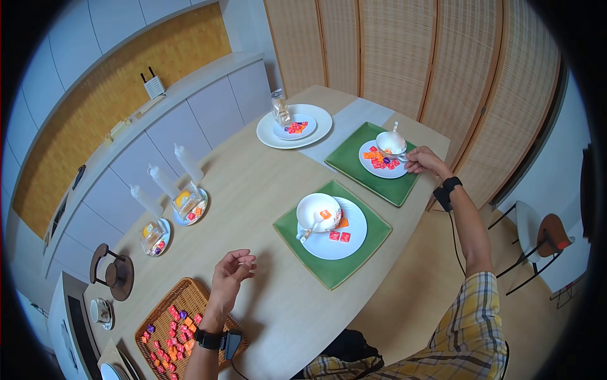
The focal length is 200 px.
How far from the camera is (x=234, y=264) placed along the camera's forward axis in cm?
38.9

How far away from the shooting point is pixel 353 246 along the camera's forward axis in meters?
0.45

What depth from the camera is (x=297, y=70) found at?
1.66m

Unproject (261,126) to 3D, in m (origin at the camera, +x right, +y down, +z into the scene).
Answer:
(-0.157, -0.279, 0.767)

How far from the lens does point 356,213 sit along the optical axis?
49.5cm

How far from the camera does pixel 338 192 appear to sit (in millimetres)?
544

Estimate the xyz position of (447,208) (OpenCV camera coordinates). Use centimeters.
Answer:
(38.2, 3.9, 39.2)

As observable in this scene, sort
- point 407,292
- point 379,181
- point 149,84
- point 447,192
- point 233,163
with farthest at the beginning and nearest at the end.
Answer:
point 149,84 → point 407,292 → point 233,163 → point 379,181 → point 447,192

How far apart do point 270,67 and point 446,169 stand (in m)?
2.18

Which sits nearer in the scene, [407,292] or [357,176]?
[357,176]

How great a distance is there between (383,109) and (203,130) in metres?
1.58

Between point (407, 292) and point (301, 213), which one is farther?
point (407, 292)

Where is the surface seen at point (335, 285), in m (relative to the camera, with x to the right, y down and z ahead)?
(0.082, 0.206, 0.401)

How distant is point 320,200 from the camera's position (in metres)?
0.49

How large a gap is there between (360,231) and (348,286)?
5.55 inches

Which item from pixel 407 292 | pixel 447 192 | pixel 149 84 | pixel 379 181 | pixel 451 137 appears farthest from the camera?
pixel 149 84

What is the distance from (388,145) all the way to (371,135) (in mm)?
112

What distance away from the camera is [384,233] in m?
0.45

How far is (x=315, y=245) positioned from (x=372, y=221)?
16.1 centimetres

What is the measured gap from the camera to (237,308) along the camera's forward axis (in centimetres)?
41.2

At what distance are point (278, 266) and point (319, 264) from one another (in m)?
0.10

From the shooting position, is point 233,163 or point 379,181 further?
point 233,163

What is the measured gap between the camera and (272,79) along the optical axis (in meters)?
2.06
